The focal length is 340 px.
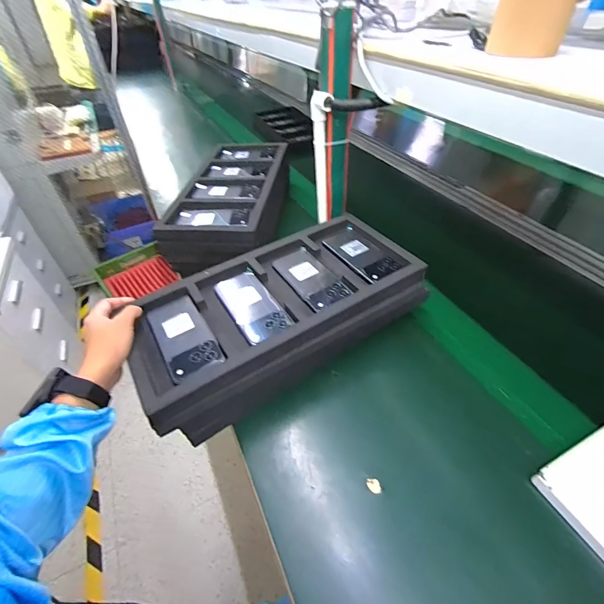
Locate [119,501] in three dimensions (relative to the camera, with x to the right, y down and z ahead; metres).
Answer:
(-0.633, 0.690, 1.175)

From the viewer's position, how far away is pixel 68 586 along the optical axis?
0.97 m

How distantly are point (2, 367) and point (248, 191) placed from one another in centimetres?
140.3

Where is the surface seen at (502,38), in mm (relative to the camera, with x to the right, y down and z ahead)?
(251, -329, 424)

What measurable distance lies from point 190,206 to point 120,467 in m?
1.03

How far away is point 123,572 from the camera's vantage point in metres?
1.01

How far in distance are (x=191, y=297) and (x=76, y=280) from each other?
6.359ft

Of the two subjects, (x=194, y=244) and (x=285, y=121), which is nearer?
(x=194, y=244)

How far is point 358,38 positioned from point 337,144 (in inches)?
6.72

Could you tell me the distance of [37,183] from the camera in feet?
6.05

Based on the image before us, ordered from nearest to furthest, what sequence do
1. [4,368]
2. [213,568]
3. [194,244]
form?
[194,244]
[213,568]
[4,368]

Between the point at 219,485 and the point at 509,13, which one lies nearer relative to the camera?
the point at 509,13

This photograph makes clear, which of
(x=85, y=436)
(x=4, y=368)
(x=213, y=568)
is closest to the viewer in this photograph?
(x=85, y=436)

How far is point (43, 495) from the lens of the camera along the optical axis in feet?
1.16

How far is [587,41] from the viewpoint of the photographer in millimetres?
490

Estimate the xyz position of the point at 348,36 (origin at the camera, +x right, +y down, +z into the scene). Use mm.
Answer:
(77, -435, 555)

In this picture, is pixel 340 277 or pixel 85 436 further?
pixel 340 277

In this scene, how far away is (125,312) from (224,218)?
12.84 inches

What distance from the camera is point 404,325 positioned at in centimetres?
63.7

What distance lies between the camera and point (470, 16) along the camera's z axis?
0.62 m

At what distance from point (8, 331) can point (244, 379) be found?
4.061 ft

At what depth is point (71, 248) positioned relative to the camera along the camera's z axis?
219.2 centimetres

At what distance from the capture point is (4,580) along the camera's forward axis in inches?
11.20
